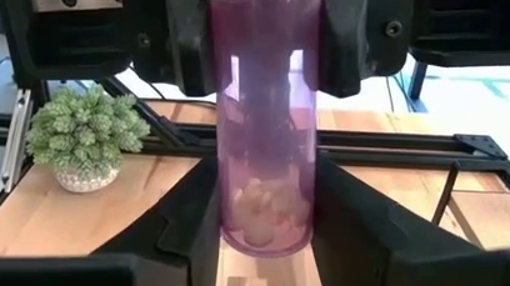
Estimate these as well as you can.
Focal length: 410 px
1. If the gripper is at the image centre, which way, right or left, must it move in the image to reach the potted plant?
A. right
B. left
B. left
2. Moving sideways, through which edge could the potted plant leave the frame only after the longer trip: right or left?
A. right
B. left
A. right
